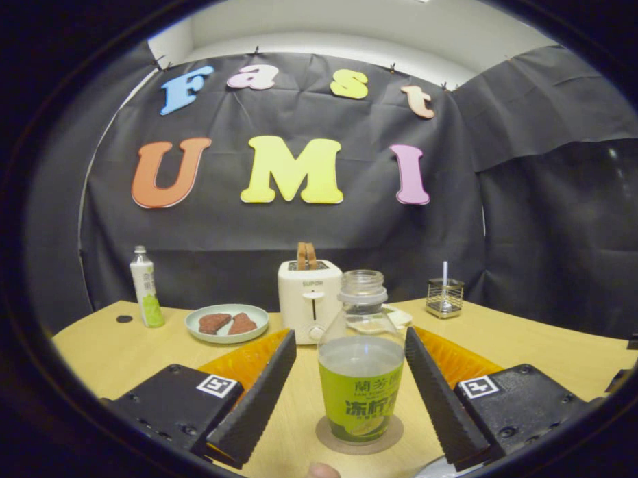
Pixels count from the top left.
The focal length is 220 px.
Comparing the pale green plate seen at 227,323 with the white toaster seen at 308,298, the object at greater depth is the pale green plate.
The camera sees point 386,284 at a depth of twenty-nine inches.
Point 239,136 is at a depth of twenty-six inches.
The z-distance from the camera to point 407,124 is thirty-two inches.
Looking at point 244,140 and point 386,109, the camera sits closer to point 244,140.
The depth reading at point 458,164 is thirty-three inches.
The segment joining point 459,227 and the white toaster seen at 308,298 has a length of thirty-one inches.
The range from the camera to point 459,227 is thirty-two inches.
